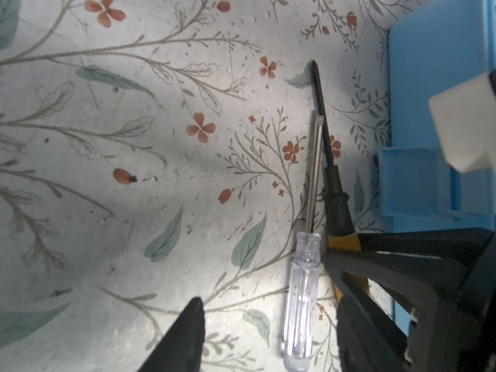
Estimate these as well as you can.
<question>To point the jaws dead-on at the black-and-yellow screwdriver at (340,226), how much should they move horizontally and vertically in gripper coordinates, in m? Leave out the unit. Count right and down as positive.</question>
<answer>0.047, 0.021</answer>
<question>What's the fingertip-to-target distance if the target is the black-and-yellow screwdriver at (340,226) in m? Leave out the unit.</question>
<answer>0.087</answer>
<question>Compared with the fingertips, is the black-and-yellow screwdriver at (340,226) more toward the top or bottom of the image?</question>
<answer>top</answer>
